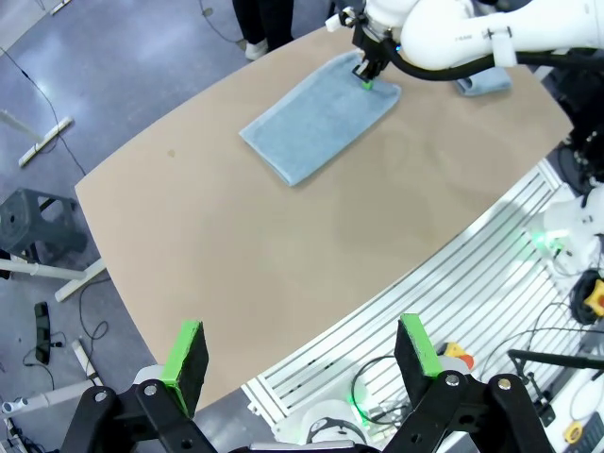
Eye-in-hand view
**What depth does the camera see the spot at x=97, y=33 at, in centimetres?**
190.8 centimetres

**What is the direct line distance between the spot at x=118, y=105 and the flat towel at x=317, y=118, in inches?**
63.9 inches

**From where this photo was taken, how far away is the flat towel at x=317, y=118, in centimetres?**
71.8 centimetres

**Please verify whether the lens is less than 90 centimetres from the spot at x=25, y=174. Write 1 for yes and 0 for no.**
0

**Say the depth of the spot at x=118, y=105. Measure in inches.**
69.2 inches

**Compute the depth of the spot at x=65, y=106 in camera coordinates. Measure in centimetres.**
178.6 centimetres

